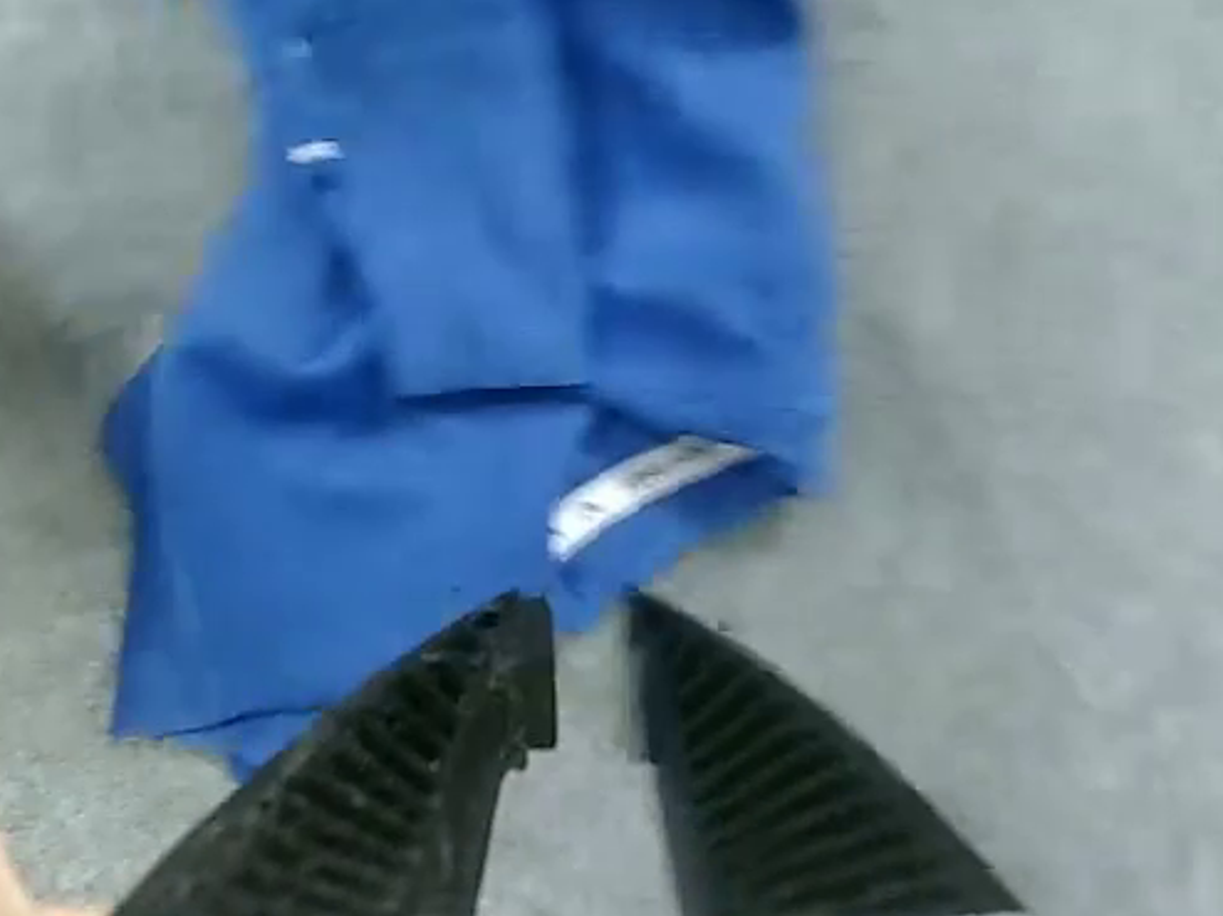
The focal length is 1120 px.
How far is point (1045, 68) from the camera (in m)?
0.295
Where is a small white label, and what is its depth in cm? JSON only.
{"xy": [652, 486], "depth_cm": 28.8}
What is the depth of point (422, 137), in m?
0.274
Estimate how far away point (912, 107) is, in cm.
29.0
